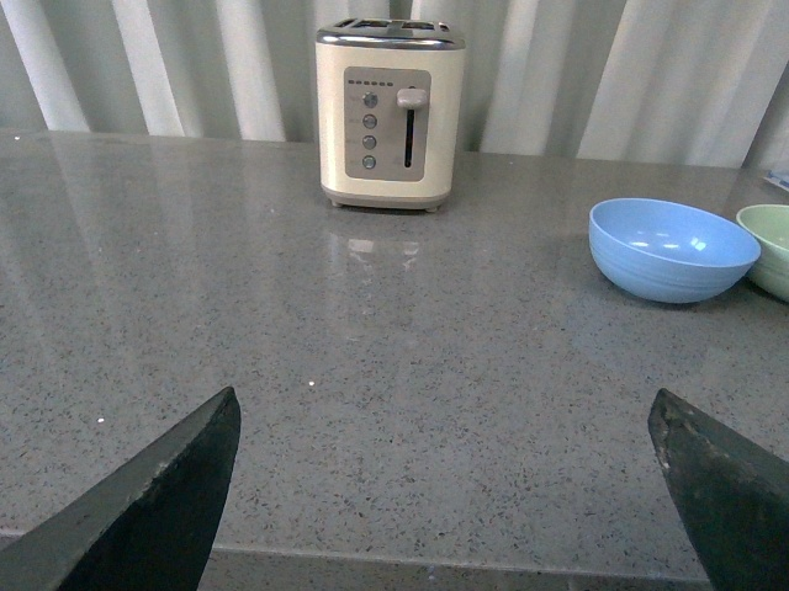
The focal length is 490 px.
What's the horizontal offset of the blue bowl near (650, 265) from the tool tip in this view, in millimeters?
184 mm right
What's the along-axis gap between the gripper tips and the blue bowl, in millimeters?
255 mm
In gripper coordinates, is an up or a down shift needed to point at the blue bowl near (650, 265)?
down
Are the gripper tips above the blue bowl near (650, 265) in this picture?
no
